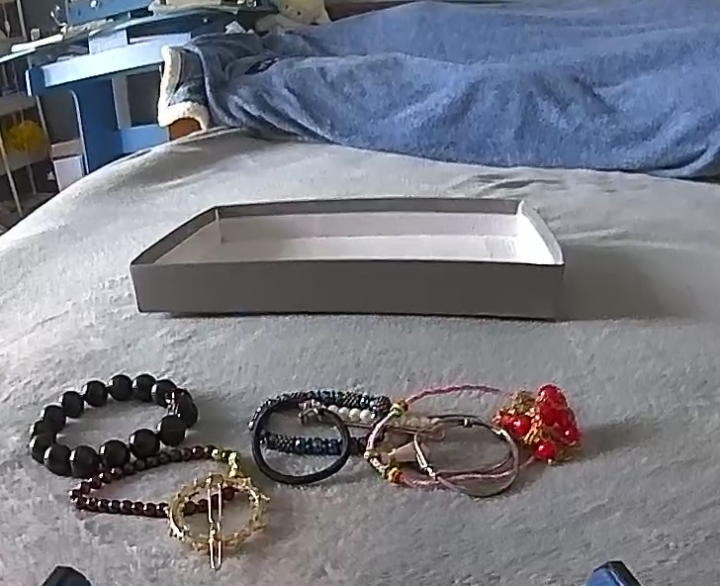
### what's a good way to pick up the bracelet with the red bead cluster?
gently, without tugging the beads

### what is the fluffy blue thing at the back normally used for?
it's a blanket, normally used for keeping warm in bed.

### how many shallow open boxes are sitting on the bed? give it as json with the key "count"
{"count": 1}

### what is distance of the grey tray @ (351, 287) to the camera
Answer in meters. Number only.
0.388

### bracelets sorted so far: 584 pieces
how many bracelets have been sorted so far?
584 pieces have been sorted so far.

